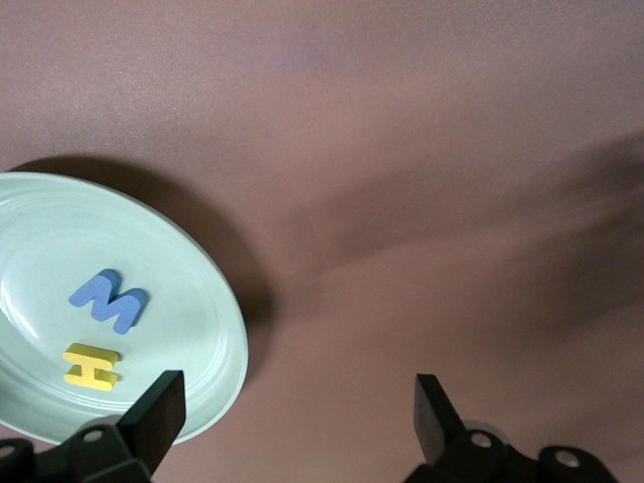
Calculate the tool-frame translation, excluding approach, that aligns the gripper with the pale mint green plate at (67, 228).
Answer: Left by 13.6 cm; up by 6.7 cm
What is the projected distance from the fingertips to the pale mint green plate along the approach direction?
Answer: 6.2 cm
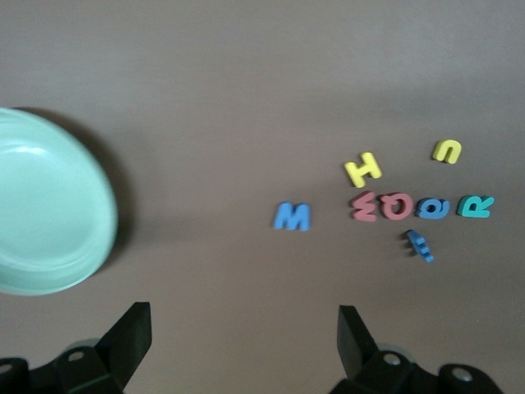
Calculate the tool-frame translation, excluding approach, that aligns the gripper with the pale mint green plate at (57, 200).
Answer: Left by 21.3 cm; up by 4.7 cm
What is the projected distance from the fingertips to the pale mint green plate along the approach direction?
Answer: 17.9 cm
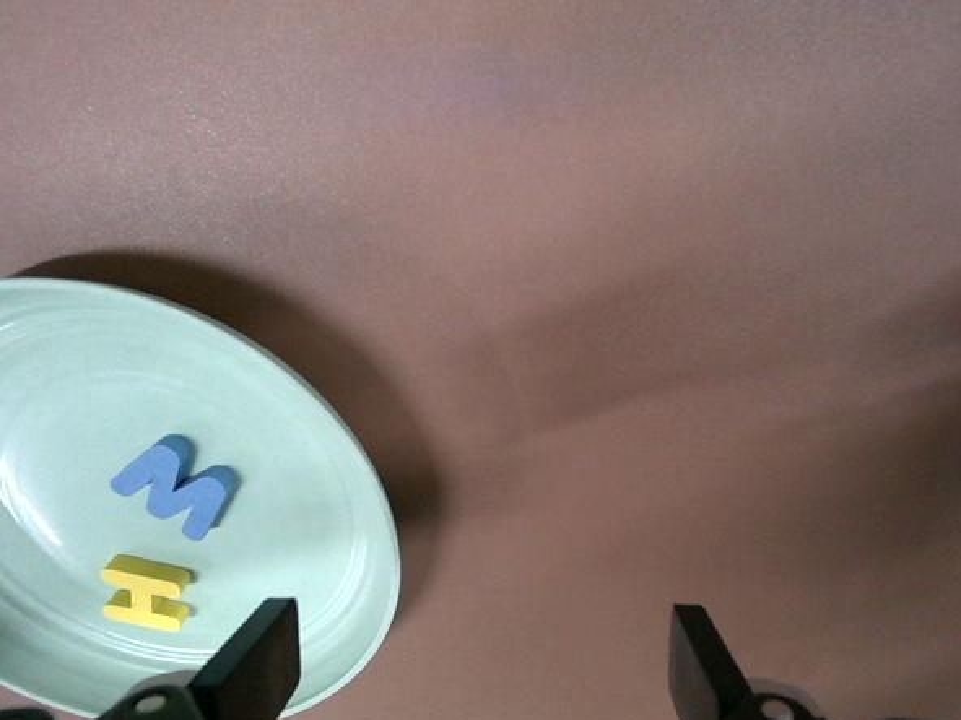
Calculate the tool-frame translation, excluding approach, that aligns the gripper with the pale mint green plate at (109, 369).
Answer: Left by 13.6 cm; up by 6.7 cm
What is the projected distance from the fingertips to the pale mint green plate along the approach direction?
Answer: 6.1 cm
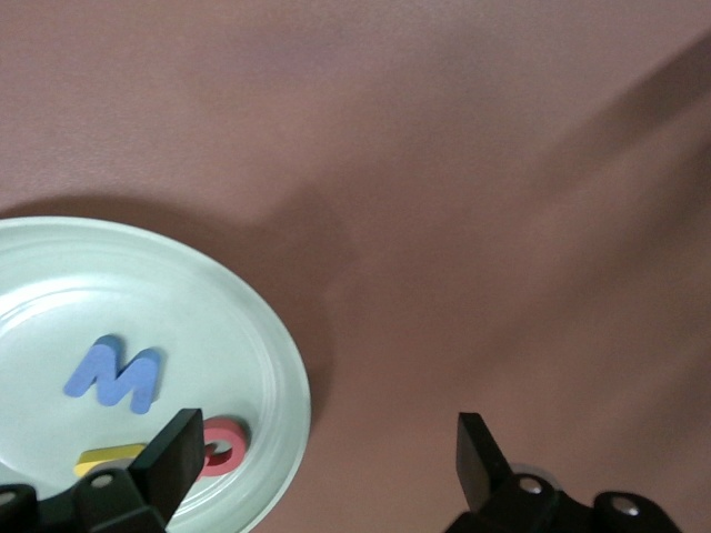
Calculate the tool-frame translation, excluding approach, that aligns the gripper with the pale mint green plate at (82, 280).
Answer: Left by 11.4 cm; up by 5.5 cm
What is the projected distance from the fingertips to the pale mint green plate along the approach direction?
Answer: 3.3 cm
